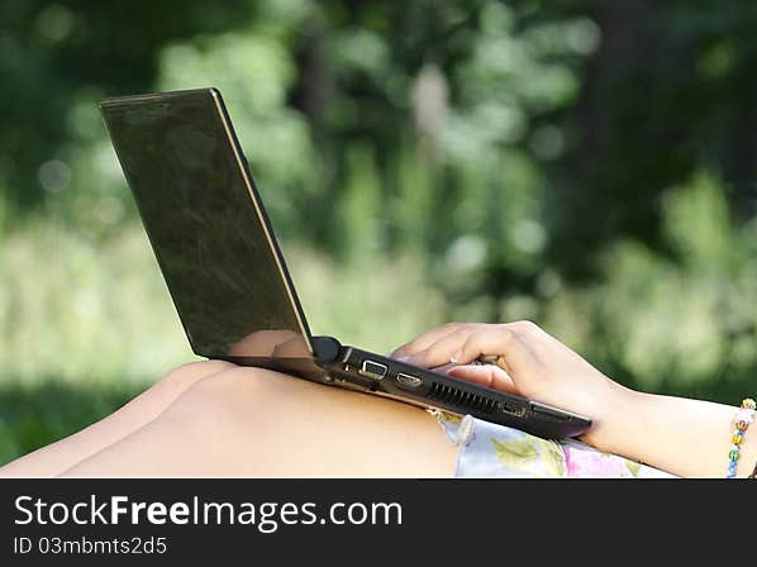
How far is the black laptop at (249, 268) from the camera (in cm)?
321.9
